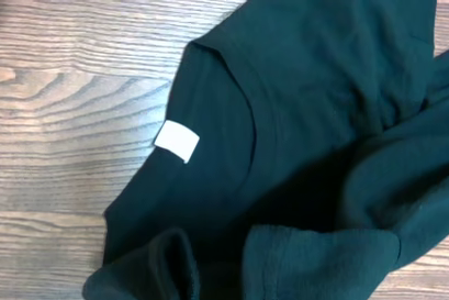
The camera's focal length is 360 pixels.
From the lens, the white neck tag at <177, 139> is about 13 inches away.
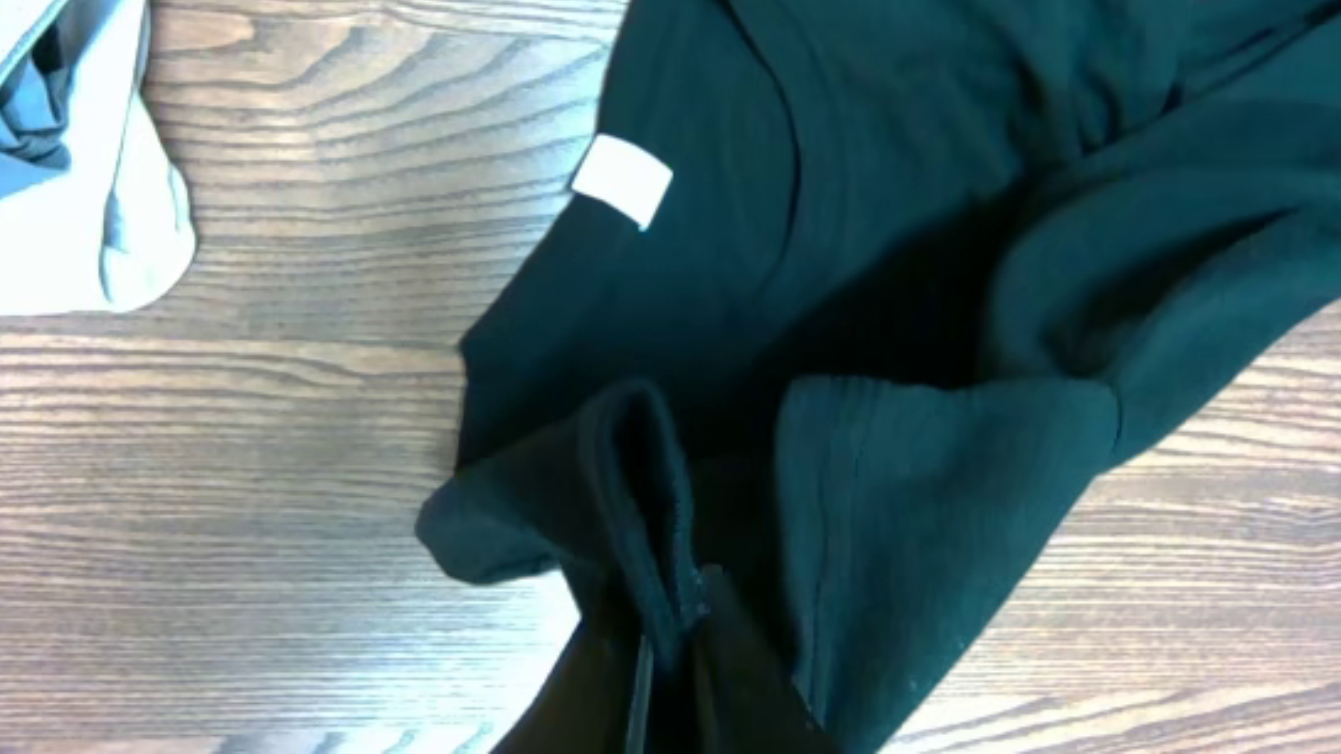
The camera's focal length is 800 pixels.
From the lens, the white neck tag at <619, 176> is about 13 inches away.
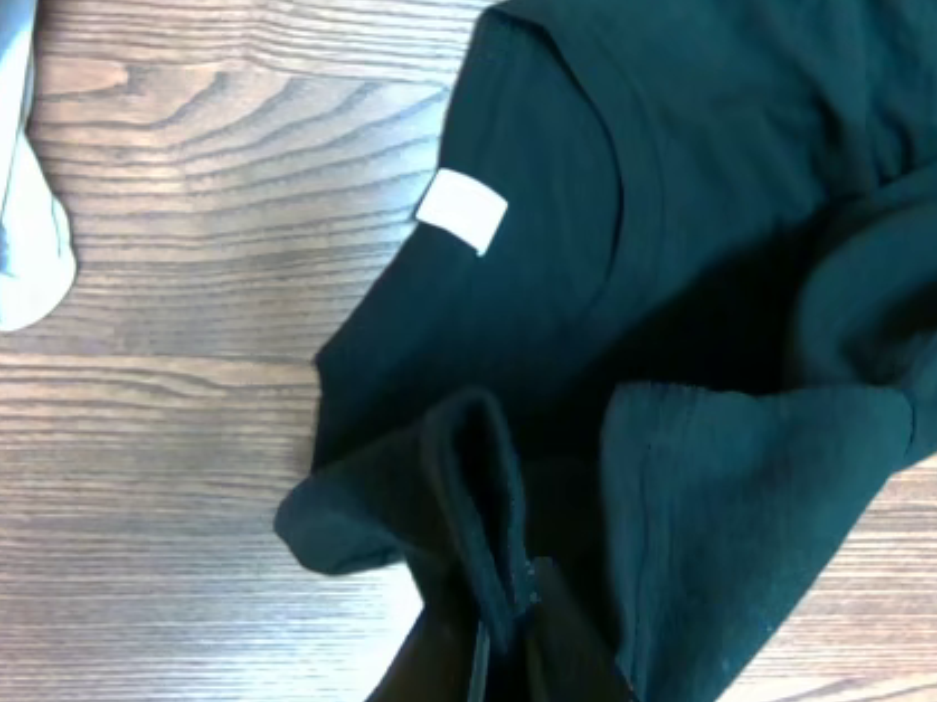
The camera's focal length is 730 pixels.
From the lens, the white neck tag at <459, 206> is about 13 inches away.
